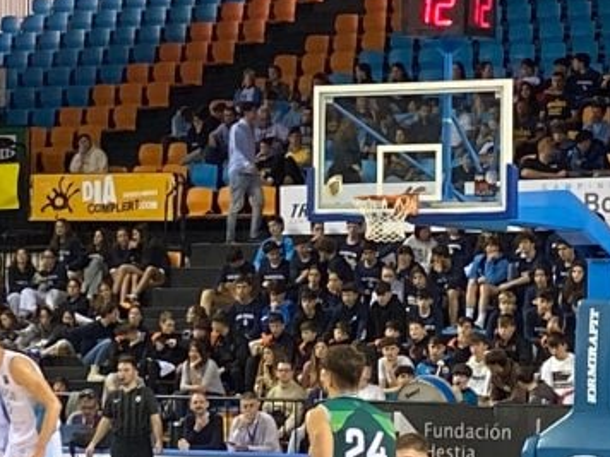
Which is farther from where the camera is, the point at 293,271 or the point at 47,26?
the point at 47,26

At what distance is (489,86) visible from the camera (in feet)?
62.3

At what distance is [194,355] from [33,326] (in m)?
3.64

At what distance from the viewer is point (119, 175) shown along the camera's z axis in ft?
99.0

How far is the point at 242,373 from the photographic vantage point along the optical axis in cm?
2504

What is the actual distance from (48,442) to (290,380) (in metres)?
8.71

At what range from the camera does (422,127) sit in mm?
18933

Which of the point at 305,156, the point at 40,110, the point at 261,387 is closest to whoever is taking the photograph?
the point at 261,387

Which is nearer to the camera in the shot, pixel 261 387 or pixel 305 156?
pixel 261 387

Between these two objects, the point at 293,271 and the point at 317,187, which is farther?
the point at 293,271

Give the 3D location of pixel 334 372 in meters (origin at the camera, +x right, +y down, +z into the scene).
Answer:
(0.13, 0.64, 10.13)

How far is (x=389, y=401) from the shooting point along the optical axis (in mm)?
22448

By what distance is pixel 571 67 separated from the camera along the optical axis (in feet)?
93.2

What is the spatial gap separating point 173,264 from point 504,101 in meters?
10.9

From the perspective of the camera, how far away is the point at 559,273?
24.8 meters

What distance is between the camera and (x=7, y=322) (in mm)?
27786

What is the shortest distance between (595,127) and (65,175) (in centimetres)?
767

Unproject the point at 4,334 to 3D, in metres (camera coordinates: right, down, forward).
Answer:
(-3.68, 1.30, 27.68)

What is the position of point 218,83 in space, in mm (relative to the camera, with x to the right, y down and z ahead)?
(-1278, -2151, 33537)

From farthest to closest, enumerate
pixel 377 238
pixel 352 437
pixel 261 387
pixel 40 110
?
pixel 40 110 > pixel 261 387 > pixel 377 238 > pixel 352 437

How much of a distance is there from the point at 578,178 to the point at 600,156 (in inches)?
20.5

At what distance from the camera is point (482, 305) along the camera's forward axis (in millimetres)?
24327

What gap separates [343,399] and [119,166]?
22.6m
